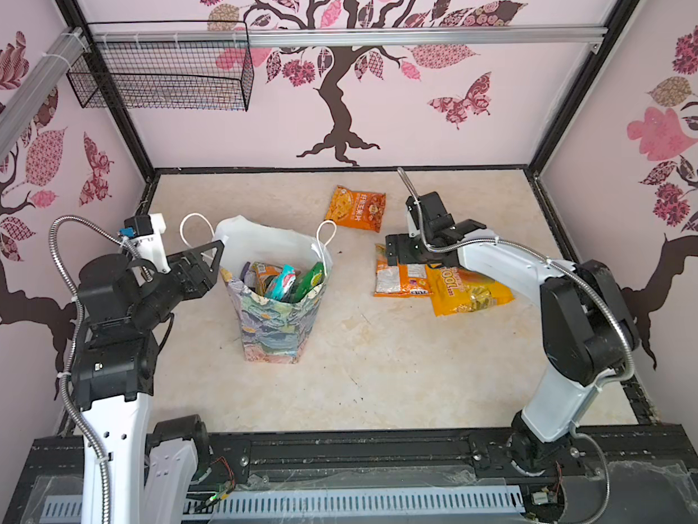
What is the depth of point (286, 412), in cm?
81.1
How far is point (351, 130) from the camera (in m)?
1.190
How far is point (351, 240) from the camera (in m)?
1.078
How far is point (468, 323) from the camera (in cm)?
92.6
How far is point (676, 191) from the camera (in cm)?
78.8
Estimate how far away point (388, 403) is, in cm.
82.2
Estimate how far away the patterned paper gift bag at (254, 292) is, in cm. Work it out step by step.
Real span ≈ 29.2 cm
Edge pixels: (250, 360), (259, 223)
Span in the image = √((259 − 250)² + (360 − 223)²) = 137 px
Focal length ≈ 410 px
Distance from the camera = focal length × real span / span in the image = 410 × 29.2 / 137 = 87.4 cm
